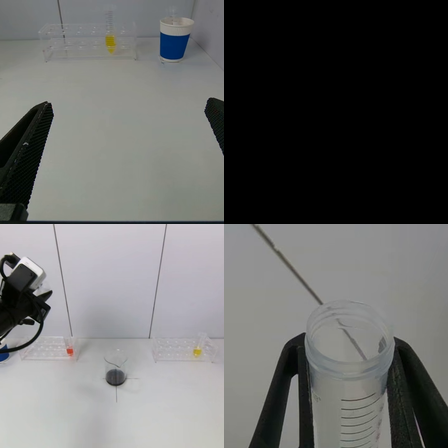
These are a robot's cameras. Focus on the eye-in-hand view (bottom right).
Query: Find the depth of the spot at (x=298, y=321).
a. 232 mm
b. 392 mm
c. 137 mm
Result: b. 392 mm
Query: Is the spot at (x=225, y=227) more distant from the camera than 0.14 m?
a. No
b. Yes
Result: b. Yes
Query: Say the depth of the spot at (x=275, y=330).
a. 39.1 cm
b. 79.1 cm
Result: a. 39.1 cm
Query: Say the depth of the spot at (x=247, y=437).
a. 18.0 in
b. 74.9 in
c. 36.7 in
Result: a. 18.0 in
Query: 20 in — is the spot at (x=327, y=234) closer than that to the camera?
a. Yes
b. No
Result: a. Yes
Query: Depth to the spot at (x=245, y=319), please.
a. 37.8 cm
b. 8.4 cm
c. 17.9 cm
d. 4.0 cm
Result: a. 37.8 cm
